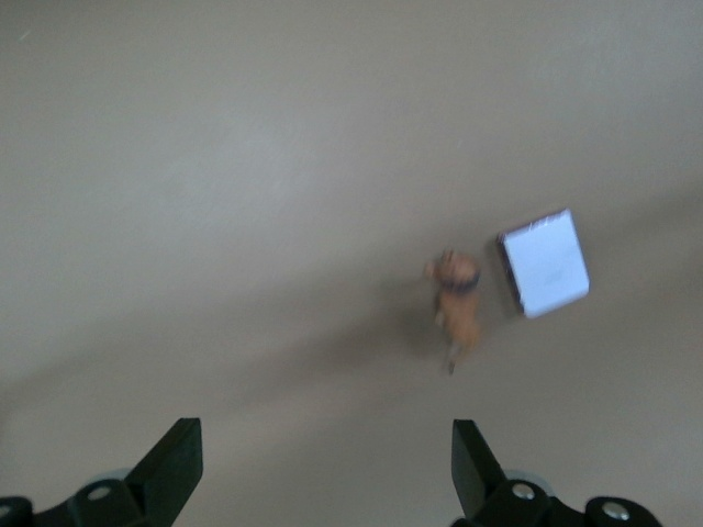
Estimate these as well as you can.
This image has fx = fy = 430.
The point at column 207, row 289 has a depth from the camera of 40.0 centimetres.
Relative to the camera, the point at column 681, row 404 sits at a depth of 47.3 centimetres.
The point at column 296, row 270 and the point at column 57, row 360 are 23.5 centimetres apart.
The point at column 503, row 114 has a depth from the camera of 41.2 centimetres.
